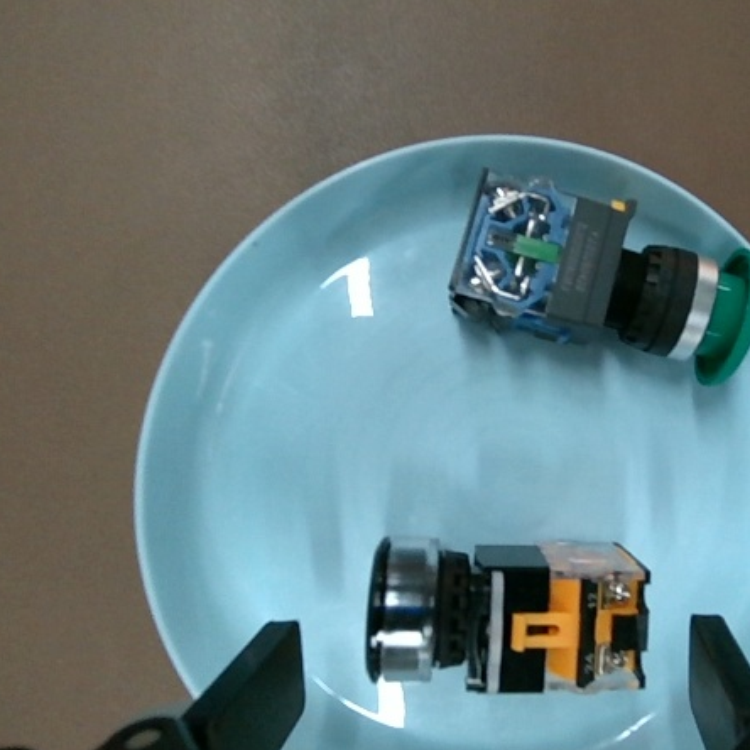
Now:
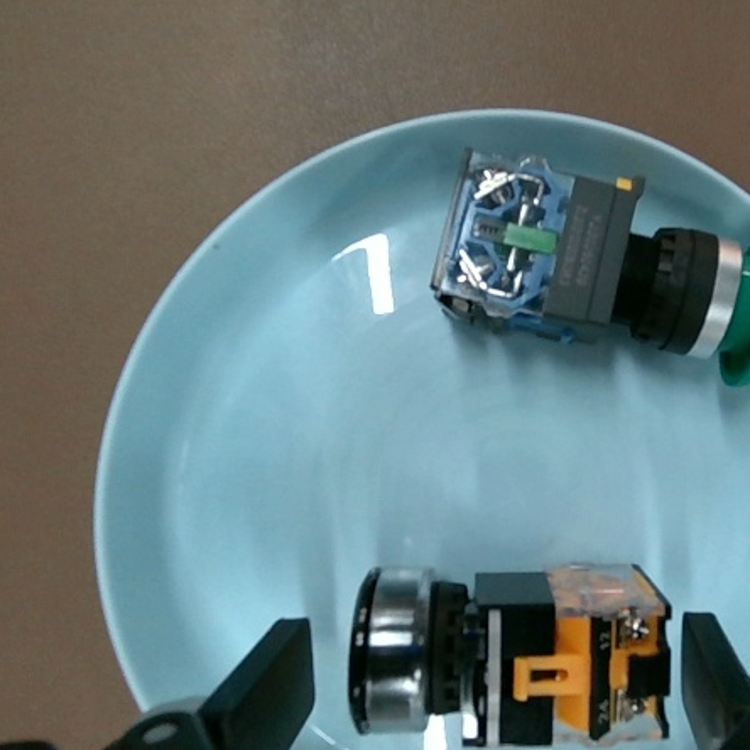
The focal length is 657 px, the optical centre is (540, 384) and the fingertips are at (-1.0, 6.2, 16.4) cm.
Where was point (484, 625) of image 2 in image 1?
[488, 584]
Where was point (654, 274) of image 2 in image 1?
[642, 284]
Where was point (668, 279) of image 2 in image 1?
[654, 289]
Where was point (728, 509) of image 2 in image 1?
[699, 496]
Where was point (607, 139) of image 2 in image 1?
[603, 165]
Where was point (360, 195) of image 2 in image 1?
[383, 204]
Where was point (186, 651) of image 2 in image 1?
[209, 612]
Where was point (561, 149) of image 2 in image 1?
[564, 172]
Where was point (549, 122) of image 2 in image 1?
[553, 148]
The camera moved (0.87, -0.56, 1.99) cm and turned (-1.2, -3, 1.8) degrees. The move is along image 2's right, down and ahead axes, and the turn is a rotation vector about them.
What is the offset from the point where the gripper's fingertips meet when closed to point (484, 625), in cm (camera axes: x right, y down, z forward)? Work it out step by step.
In image 1: (488, 584)
Lens distortion: small
With the camera's turn undone = (488, 584) rotated by (1.2, 3, -1.8) degrees = (529, 570)
Parallax in y = 570 - 625 = -55 px
Pixels from centre = 570 - 384 = 186 px
Depth = (focal length × move down - pixels from centre × move ahead) / parallax = (657 × (-0.56) - 186 × 1.99) / (-55) = (-367.92 - 370.14) / (-55) = -738.06 / (-55) = 13.4 cm
Right of the camera = (x - centre x) × depth / focal length = (484 - 540) × 13.4 / 657 = -1.1 cm
Down from the camera = (y - centre y) × depth / focal length = (625 - 384) × 13.4 / 657 = 4.9 cm
Offset = (right, down, depth) - fingertips = (-1.1, 4.9, 13.4) - (-1.0, 6.2, 16.4) = (-0.1, -1.3, -3.0) cm
If I closed now, would that point be between the fingertips? maybe
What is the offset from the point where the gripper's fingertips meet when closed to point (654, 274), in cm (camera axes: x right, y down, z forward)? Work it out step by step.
In image 1: (642, 284)
Lens distortion: small
With the camera's turn undone = (642, 284) rotated by (1.2, 3, -1.8) degrees = (675, 265)
Parallax in x = 675 - 654 = 21 px
Pixels from centre = 675 - 540 = 135 px
Depth = (focal length × move right - pixels from centre × move ahead) / parallax = (657 × 0.87 - 135 × 1.99) / 21 = (571.59 - 268.65) / 21 = 302.94 / 21 = 14.4 cm
Right of the camera = (x - centre x) × depth / focal length = (654 - 540) × 14.4 / 657 = 2.5 cm
Down from the camera = (y - centre y) × depth / focal length = (274 - 384) × 14.4 / 657 = -2.4 cm
Offset = (right, down, depth) - fingertips = (2.5, -2.4, 14.4) - (-1.0, 6.2, 16.4) = (3.5, -8.6, -2.0) cm
If I closed now, would that point be between the fingertips? no
